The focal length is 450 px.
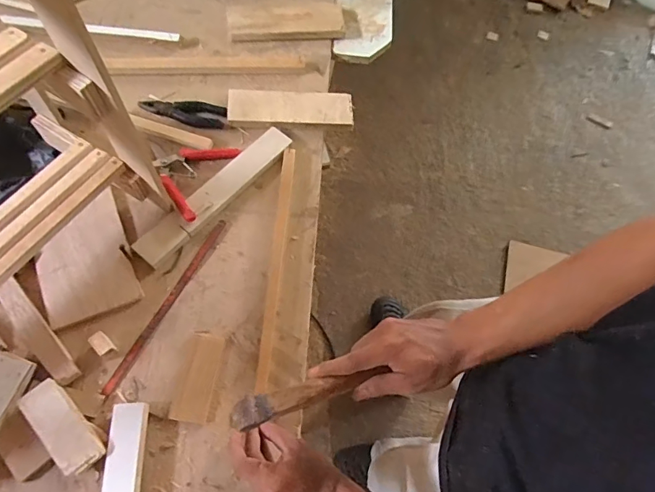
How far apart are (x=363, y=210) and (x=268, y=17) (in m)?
0.81

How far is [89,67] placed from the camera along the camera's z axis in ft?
1.49

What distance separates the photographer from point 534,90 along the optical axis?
189.6cm

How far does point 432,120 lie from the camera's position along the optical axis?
1.74 meters

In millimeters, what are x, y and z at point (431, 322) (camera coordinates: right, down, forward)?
(116, 86, 504)

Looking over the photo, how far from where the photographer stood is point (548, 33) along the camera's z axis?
2.06 m

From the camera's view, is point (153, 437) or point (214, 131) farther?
point (214, 131)

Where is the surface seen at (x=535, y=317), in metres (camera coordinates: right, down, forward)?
(0.208, 0.072, 0.452)

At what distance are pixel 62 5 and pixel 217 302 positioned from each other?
0.39m

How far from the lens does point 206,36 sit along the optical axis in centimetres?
86.5

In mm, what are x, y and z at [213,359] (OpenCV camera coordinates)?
(-153, 153, 608)

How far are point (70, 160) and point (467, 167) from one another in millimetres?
1399

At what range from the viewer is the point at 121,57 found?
2.633 ft

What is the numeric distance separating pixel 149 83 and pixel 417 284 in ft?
3.28

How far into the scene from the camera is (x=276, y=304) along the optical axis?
2.139ft

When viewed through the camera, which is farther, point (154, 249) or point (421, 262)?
point (421, 262)

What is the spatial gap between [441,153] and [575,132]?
565mm

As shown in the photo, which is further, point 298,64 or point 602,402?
point 298,64

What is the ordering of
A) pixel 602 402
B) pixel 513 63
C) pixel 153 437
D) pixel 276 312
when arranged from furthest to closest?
pixel 513 63 → pixel 276 312 → pixel 153 437 → pixel 602 402

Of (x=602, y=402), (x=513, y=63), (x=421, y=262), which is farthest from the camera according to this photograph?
(x=513, y=63)

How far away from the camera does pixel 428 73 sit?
1845 millimetres

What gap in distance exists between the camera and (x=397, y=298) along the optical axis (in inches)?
57.25

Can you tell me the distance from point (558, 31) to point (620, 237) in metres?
2.06
